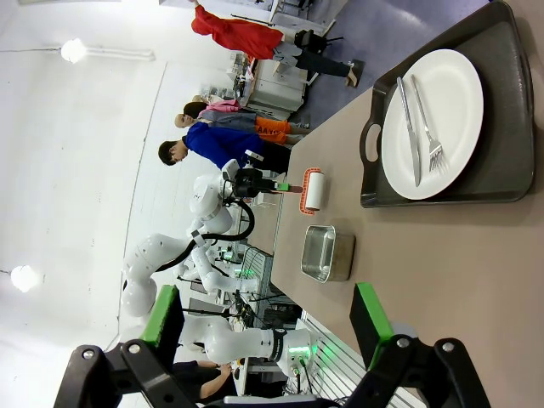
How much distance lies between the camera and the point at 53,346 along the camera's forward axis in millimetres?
3965

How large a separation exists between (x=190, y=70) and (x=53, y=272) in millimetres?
4052

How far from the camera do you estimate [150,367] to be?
93 millimetres

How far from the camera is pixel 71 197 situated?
4184 millimetres

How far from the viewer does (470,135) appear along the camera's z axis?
352 mm

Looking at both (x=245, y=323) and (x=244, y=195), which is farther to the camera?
(x=245, y=323)

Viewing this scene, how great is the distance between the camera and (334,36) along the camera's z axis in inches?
122.36

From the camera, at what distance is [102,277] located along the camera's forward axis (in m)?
4.342

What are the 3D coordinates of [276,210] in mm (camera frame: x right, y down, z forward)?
(26, 7, 2205)

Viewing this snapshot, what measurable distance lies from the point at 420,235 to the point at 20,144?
570.1 centimetres

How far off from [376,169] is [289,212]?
612mm

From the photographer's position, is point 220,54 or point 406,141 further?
point 220,54

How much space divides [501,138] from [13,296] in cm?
608.3

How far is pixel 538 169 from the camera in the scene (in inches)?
10.03

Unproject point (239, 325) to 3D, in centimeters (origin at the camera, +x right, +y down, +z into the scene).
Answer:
(-28.1, 96.5, 244.9)

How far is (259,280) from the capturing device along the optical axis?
2.217 metres

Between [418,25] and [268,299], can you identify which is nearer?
[418,25]
